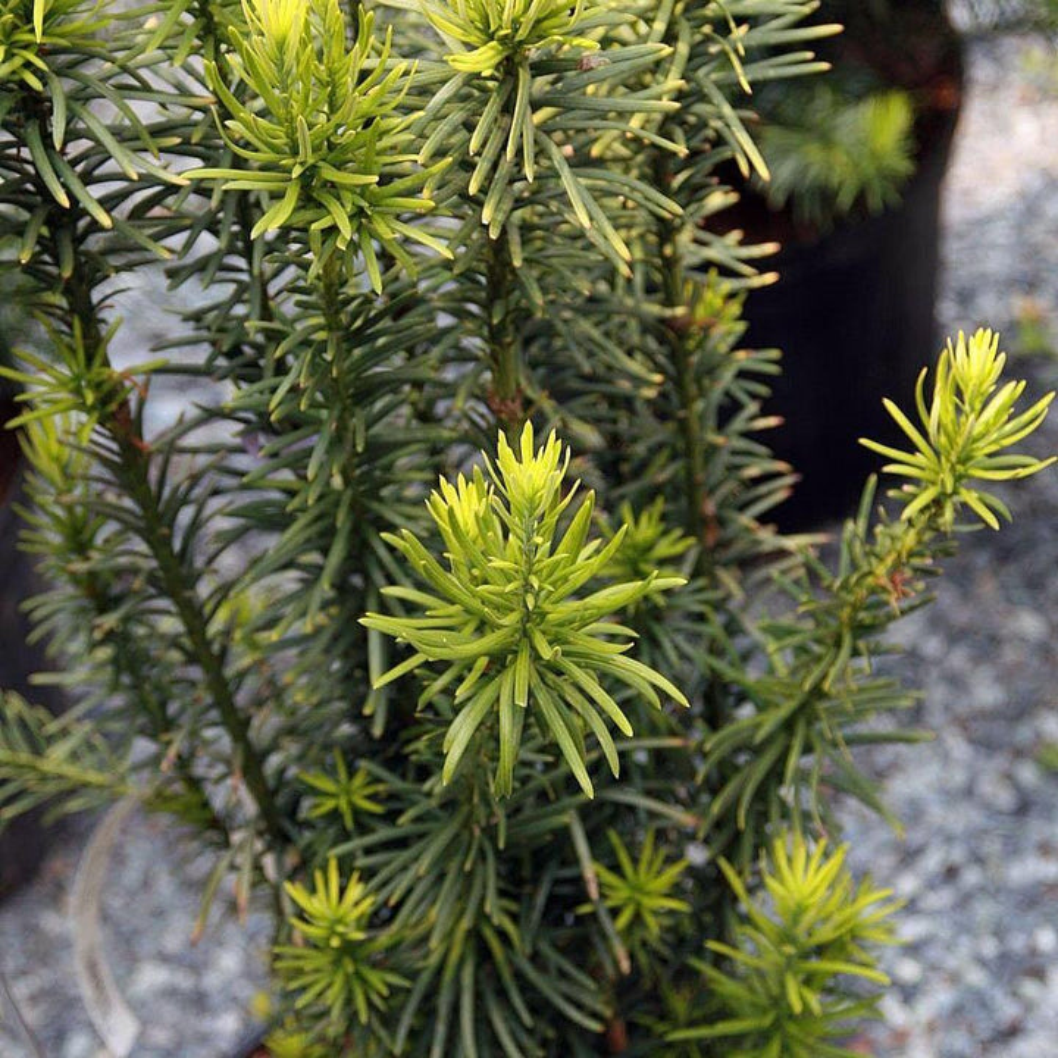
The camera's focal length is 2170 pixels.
<question>What is the true 3D distance from the surface at (1049, 816) to the surface at (296, 169)?
1) 68.5 centimeters 2) 182.7 centimeters 3) 111.9 centimeters</question>
<answer>1</answer>
<question>Which one is less deep in the scene, the black plastic pot @ (851, 335) or the yellow-green new growth @ (520, 613)?
1) the black plastic pot 2) the yellow-green new growth</question>
<answer>2</answer>
<question>Is it the case that the surface at (296, 169) is closer to the camera than the vertical branch @ (155, 517)?
1) No 2) Yes</question>
<answer>2</answer>
<question>From the camera, how far is the surface at (944, 795)?
1) 108.4 centimeters 2) 70.2 centimeters 3) 45.4 centimeters 4) 29.4 centimeters</question>
<answer>1</answer>
<question>What is the depth value of the surface at (766, 776)?
1) 24.6 centimeters 2) 63.5 centimeters 3) 39.5 centimeters 4) 102.0 centimeters</question>
<answer>2</answer>
